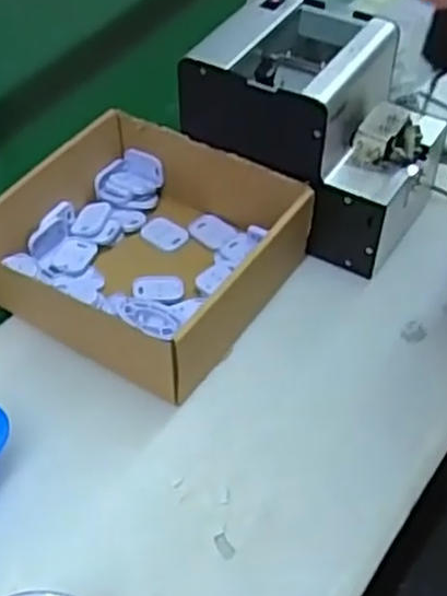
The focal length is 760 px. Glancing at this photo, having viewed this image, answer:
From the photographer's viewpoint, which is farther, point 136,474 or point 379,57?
point 379,57

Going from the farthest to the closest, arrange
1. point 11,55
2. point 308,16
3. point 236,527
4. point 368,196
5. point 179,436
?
point 11,55
point 308,16
point 368,196
point 179,436
point 236,527

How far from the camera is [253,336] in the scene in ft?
1.92

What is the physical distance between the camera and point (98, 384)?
21.82 inches

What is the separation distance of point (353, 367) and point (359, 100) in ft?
0.67

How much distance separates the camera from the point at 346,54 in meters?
0.60

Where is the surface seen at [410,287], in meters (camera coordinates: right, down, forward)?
(0.149, -0.008, 0.622)

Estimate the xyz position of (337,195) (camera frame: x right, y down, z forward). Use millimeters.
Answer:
(86, -76, 594)

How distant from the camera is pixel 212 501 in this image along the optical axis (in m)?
0.49

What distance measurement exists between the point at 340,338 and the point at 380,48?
226mm

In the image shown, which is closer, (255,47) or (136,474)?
(136,474)

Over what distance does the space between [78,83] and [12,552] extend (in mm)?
585

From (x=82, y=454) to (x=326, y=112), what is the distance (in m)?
0.29

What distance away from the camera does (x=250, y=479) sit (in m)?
0.50

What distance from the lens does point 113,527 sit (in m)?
0.48

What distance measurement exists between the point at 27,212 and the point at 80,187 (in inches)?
2.59

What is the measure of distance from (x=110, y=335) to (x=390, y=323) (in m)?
0.22

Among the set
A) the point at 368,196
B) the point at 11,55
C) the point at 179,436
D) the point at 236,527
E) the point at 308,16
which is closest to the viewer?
the point at 236,527

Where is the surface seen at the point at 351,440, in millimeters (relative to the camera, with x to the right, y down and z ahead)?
(88, 98, 519)

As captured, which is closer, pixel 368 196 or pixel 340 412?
pixel 340 412

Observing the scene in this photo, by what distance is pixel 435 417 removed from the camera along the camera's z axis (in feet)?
1.75

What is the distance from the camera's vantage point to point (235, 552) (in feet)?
1.52

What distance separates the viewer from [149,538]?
1.546 ft
